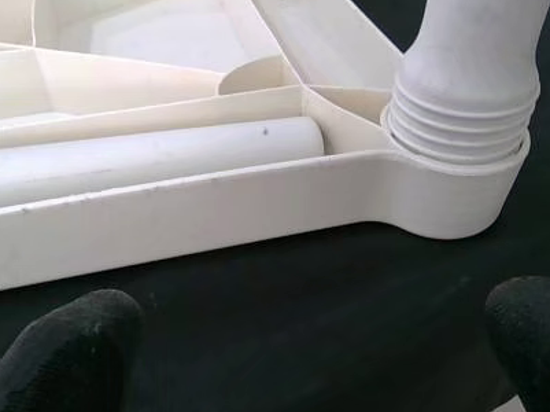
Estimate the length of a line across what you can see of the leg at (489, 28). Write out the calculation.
Physical size: about 3.5 cm
Edges: (425, 11), (536, 42)
Size in the image = sqrt((536 - 425)^2 + (42 - 11)^2) = 115 px
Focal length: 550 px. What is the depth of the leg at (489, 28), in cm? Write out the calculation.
Distance = focal length * physical size / size in the image = 550 * 3.5 / 115 = 16.7 cm
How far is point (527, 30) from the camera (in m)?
0.161
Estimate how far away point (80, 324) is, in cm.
8.0
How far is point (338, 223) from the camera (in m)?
0.204
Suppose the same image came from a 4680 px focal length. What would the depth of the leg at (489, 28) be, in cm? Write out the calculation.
Distance = focal length * physical size / size in the image = 4680 * 3.5 / 115 = 142.4 cm
